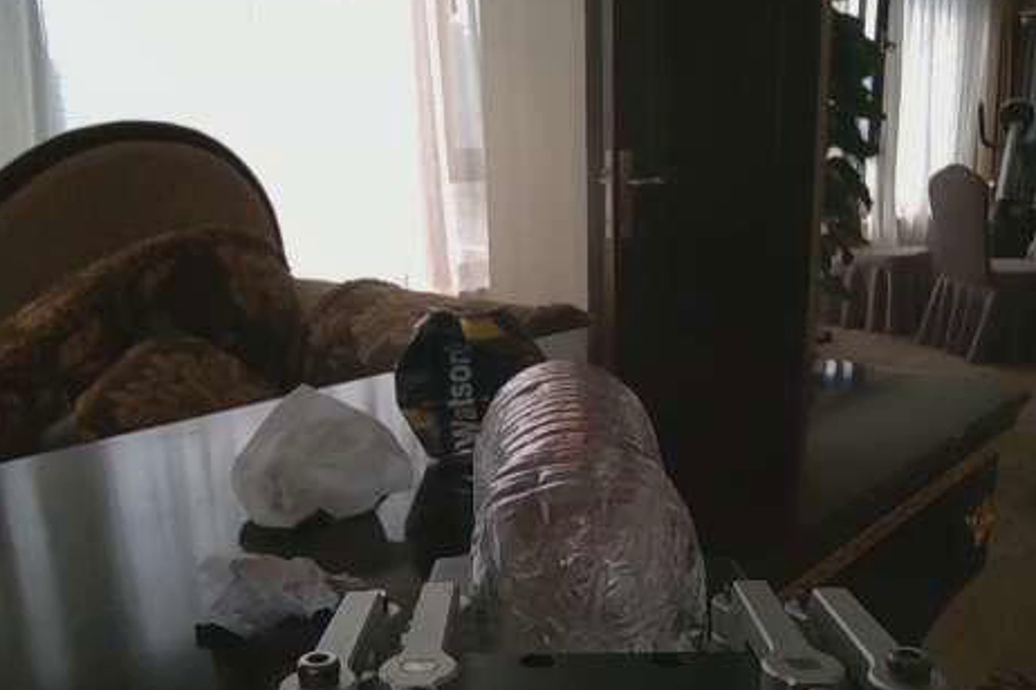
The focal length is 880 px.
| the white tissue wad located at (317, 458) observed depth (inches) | 19.0 |
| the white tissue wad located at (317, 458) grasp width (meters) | 0.084 |
